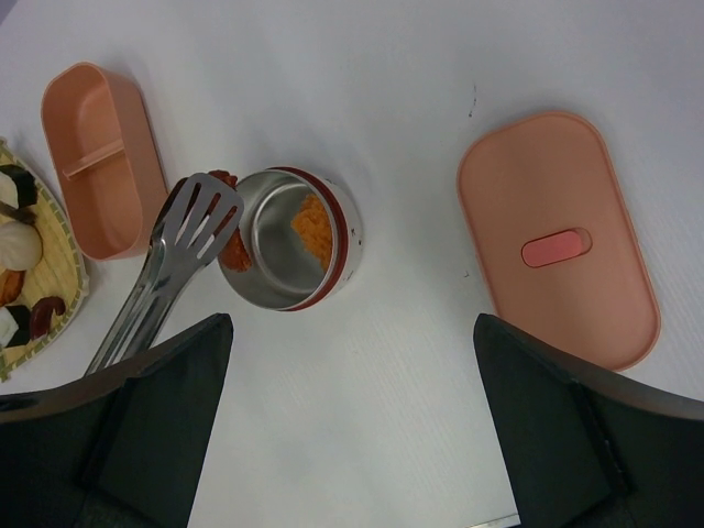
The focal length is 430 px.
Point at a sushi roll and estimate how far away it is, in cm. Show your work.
Location: (13, 316)
Edge pixels: (15, 306), (15, 345)
Span in pixels = 345 − 306 = 39 px
Actual span ≈ 4.8 cm
Depth = focal length × actual span ÷ span in pixels = 430 × 4.8 ÷ 39 = 52.9 cm
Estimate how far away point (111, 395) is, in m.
0.080
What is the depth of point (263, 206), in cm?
38.5
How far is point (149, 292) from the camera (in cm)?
26.3
